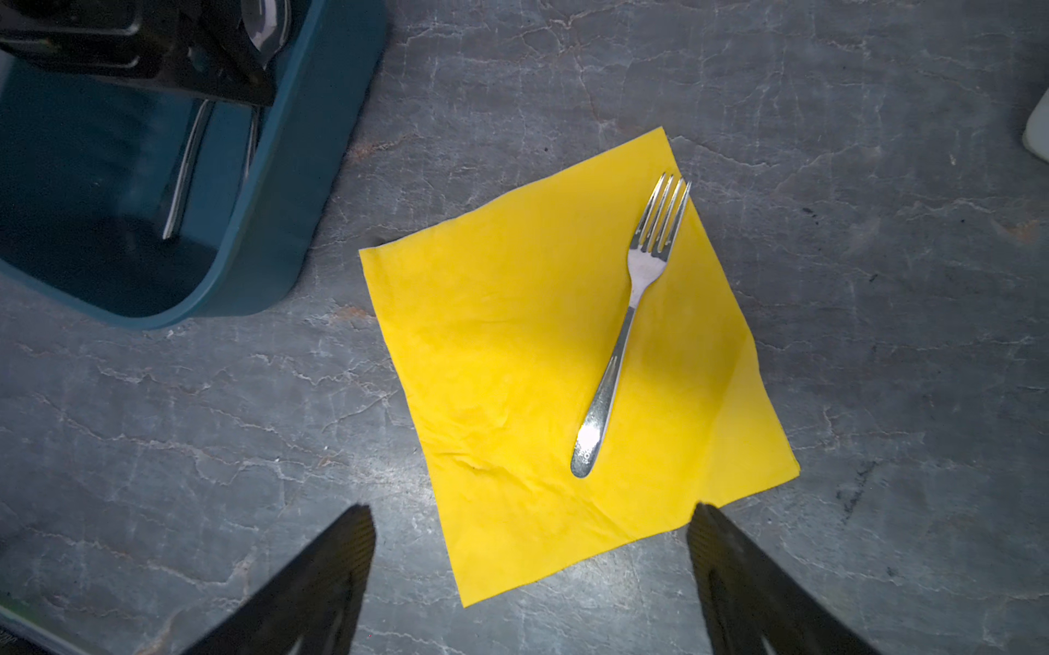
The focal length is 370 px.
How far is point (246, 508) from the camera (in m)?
0.233
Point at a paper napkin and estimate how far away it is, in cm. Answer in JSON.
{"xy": [499, 340], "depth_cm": 22.0}
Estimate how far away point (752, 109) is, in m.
0.217
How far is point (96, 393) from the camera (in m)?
0.251
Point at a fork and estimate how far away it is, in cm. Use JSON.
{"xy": [630, 323], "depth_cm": 21.0}
